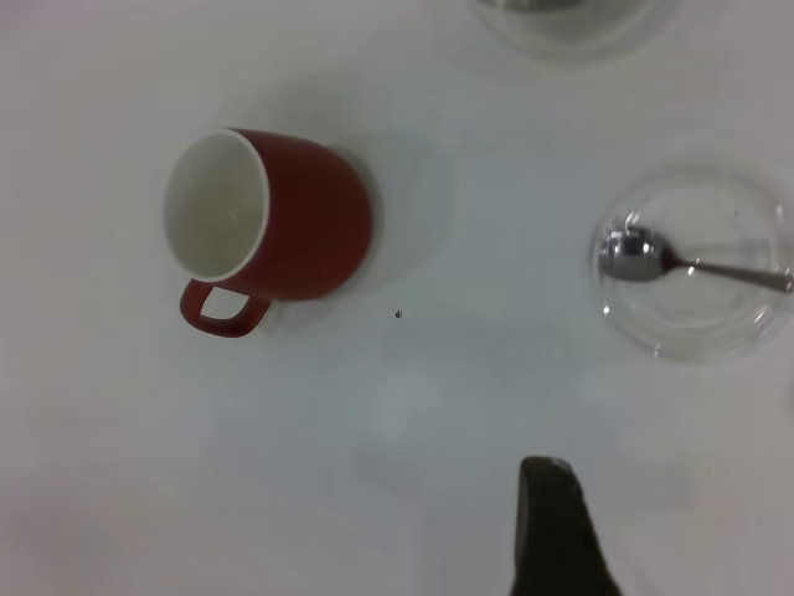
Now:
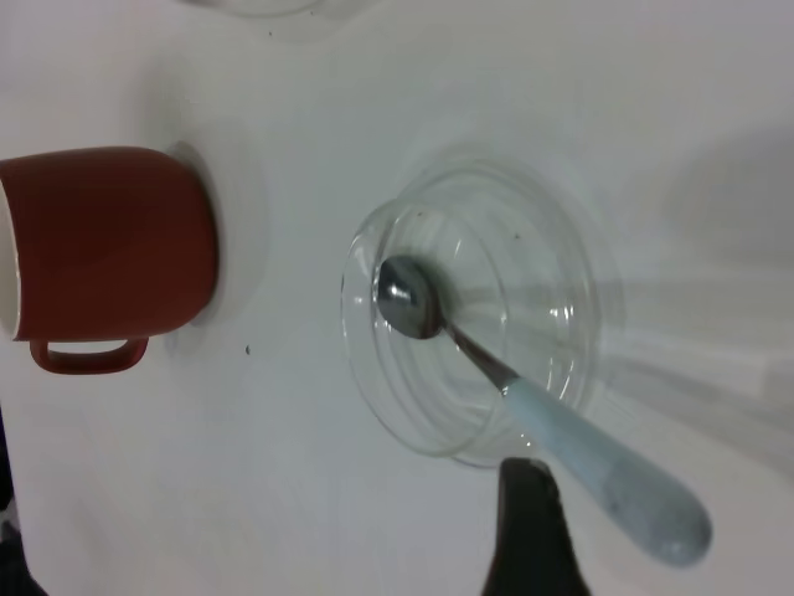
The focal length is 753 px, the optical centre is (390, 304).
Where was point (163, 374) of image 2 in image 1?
[249, 353]
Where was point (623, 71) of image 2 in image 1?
out of view
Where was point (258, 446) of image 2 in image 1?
[399, 399]
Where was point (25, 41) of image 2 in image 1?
[57, 45]
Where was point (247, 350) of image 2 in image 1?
[397, 314]
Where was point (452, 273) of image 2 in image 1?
[671, 239]
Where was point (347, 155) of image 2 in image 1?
[562, 159]
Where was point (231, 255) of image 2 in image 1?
[389, 238]
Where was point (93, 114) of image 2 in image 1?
[182, 118]
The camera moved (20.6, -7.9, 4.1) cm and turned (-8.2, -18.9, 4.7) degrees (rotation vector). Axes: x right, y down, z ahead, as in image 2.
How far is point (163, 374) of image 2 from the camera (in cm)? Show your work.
Same point in image 1: (249, 353)
Lens distortion: small
Corrected for the turn = (249, 353) rotated by (8.2, 18.9, -4.7) degrees = (500, 245)
Parallax in x = 500 − 163 = 337 px
Pixels from centre = 500 − 390 = 110 px
Depth = (focal length × move right − pixels from centre × move ahead) ÷ parallax = (753 × 20.6 − 110 × 4.1) ÷ 337 = (15511.8 − 451) ÷ 337 = 15060.8 ÷ 337 = 44.7 cm
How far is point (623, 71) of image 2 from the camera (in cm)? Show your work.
Same point in image 1: out of view, so can't triangulate
Depth ≈ 18.0 cm
